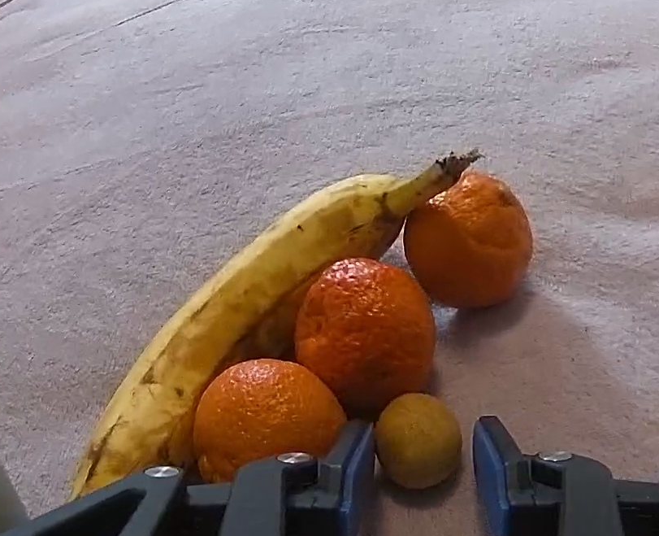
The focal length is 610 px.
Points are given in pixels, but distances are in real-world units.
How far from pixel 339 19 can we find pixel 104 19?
28.3cm

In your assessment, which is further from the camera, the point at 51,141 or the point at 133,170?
the point at 51,141

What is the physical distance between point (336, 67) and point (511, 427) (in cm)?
25.2

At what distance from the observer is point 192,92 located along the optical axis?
1.217 ft

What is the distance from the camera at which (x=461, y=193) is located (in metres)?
0.192

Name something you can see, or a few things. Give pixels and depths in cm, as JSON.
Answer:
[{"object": "bed", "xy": [499, 29], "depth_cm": 35.2}]

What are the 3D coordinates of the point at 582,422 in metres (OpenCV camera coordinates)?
(0.074, 0.046, 0.165)

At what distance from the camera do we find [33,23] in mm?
622

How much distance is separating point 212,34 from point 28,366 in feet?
0.990

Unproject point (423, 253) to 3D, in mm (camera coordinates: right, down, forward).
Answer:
(30, -5, 196)

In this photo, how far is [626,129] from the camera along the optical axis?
25.6 cm

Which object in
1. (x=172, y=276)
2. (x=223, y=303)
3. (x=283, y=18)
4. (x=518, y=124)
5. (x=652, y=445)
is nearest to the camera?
(x=652, y=445)

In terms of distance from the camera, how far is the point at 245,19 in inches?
17.58

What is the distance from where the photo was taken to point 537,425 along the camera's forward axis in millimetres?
169

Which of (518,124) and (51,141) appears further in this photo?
(51,141)

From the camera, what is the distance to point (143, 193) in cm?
29.9

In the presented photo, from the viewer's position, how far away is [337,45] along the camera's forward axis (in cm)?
37.5

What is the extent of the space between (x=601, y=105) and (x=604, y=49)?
68mm
